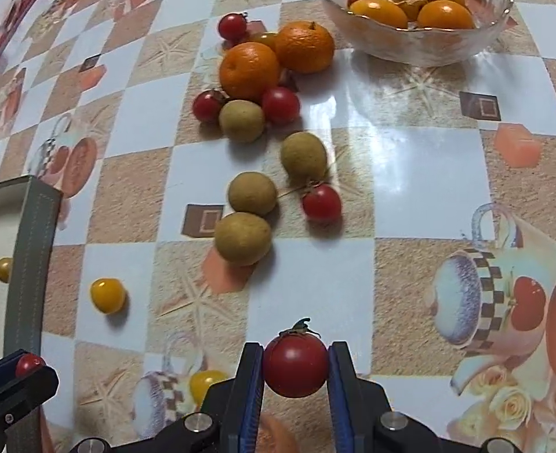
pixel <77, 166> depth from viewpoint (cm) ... 25.1
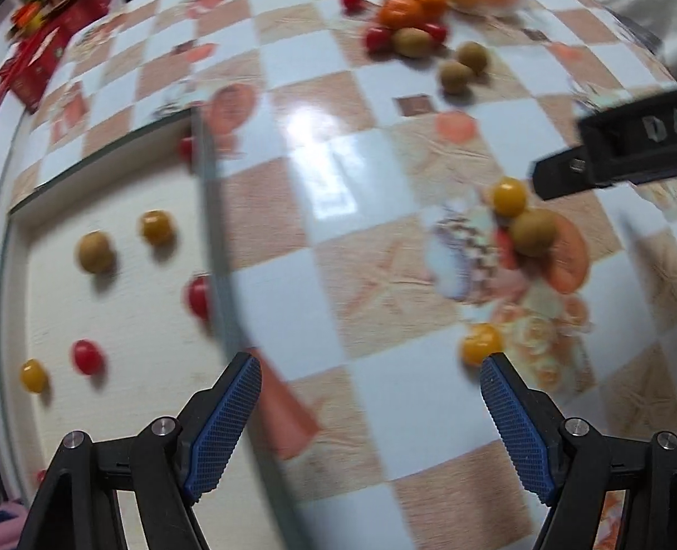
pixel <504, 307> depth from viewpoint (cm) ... 16.6
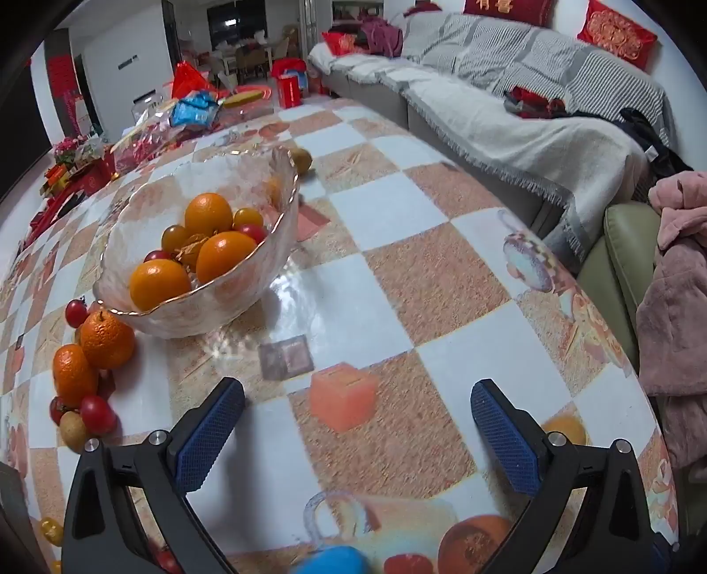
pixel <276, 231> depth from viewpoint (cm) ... 10.4
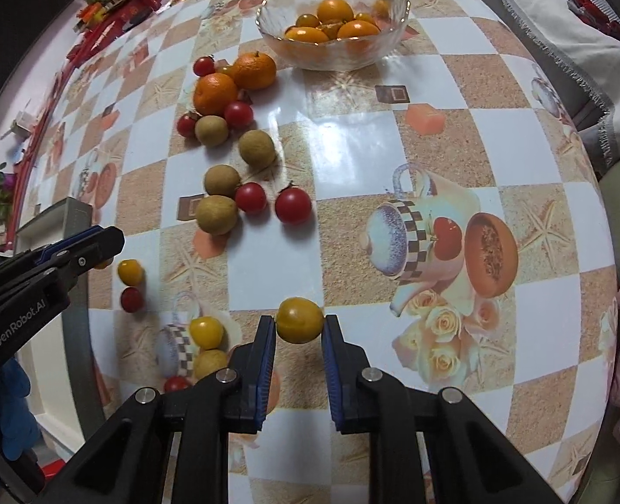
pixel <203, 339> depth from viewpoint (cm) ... 15.0
